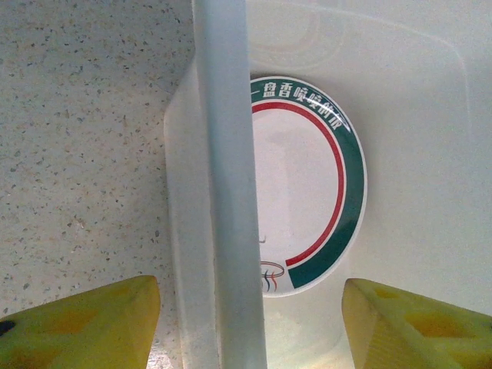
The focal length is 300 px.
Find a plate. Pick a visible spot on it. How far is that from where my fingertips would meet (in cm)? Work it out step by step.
Where the fingertips would meet: pixel (250, 294), depth: about 9.3 cm
Plate: pixel (311, 178), depth: about 26.3 cm
Forward = object depth - fingertip depth = 26.3 - 9.3 = 17.0 cm
Right of the fingertips: about 5.6 cm
Down from the fingertips: about -3.9 cm
Total distance = sqrt(forward^2 + right^2 + down^2) = sqrt(17.0^2 + 5.6^2 + (-3.9)^2) = 18.3 cm
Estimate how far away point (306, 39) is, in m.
0.194
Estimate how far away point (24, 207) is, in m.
0.207
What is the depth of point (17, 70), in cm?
20.5
